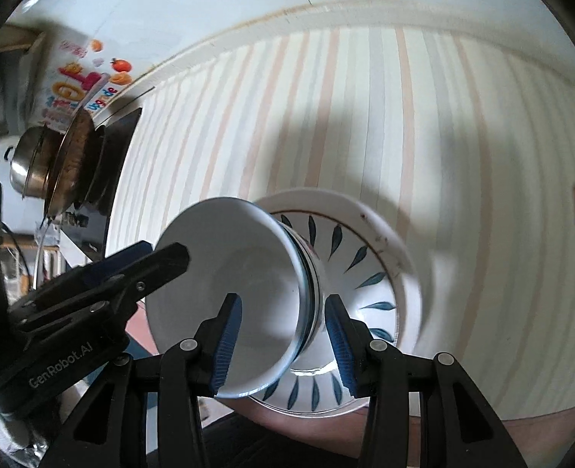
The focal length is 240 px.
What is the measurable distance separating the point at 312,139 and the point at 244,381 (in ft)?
0.781

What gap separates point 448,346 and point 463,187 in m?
0.155

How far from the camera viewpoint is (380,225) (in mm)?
182

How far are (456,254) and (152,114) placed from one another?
57.7 cm

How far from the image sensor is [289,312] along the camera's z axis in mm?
161

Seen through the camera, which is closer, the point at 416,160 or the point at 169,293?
the point at 169,293

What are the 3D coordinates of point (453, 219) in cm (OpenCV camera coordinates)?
(15.8, -1.4, 18.2)

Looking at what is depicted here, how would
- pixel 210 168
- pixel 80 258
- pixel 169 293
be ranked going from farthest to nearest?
1. pixel 80 258
2. pixel 210 168
3. pixel 169 293

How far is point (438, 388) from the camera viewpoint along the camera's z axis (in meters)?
0.051

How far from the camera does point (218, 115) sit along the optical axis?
0.310 meters

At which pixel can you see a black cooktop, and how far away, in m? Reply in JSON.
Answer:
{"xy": [120, 141], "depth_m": 0.450}

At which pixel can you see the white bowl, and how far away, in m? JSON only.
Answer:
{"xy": [238, 282], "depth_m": 0.178}

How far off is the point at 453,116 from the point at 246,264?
0.856ft

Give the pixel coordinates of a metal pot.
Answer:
(29,168)

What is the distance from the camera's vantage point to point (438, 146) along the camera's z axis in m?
0.192

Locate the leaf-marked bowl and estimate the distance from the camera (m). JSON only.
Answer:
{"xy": [364, 282], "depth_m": 0.187}

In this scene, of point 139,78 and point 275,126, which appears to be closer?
point 275,126

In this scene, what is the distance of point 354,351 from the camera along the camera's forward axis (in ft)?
0.255

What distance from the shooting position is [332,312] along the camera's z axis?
0.107 metres

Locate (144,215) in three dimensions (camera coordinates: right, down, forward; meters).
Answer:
(-0.252, -0.034, 0.360)

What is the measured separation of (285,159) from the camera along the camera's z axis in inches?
10.12
